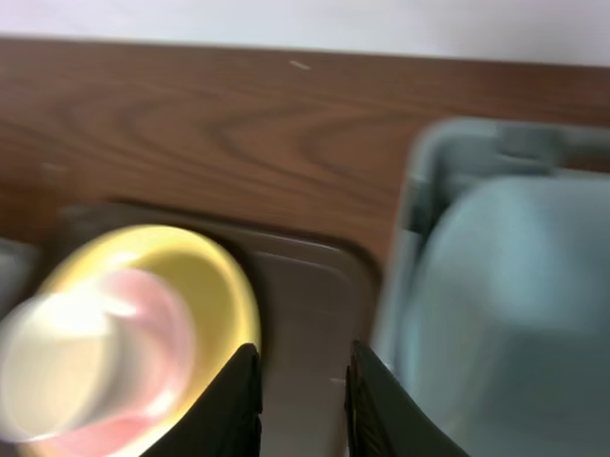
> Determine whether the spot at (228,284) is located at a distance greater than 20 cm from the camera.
Yes.
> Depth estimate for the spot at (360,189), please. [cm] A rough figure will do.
33 cm.
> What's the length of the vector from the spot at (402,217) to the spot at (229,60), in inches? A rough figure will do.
12 in.
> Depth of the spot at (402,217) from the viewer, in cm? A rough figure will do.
21 cm.
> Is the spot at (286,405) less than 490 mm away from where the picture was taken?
Yes.
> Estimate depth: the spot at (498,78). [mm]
340 mm.
